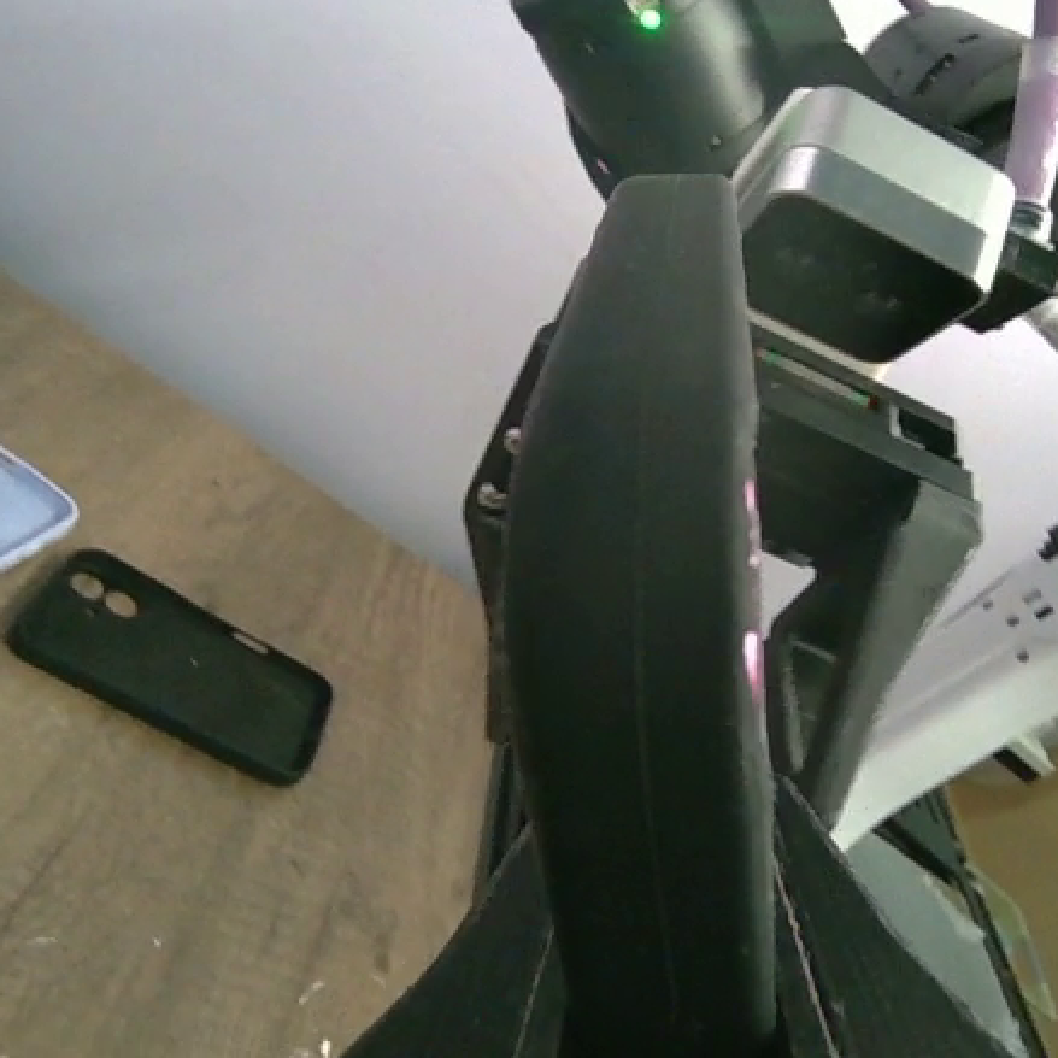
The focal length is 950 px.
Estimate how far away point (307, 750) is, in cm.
49.0
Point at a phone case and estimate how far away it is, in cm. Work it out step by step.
Location: (107, 627)
Endpoints: (37, 591), (320, 737)
Size in the image = √((320 − 37)² + (737 − 591)²) = 318 px
Actual size ≈ 15.2 cm
Depth = focal length × actual size ÷ size in the image = 950 × 15.2 ÷ 318 = 45.4 cm
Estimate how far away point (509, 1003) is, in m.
0.057
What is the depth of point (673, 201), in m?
0.075
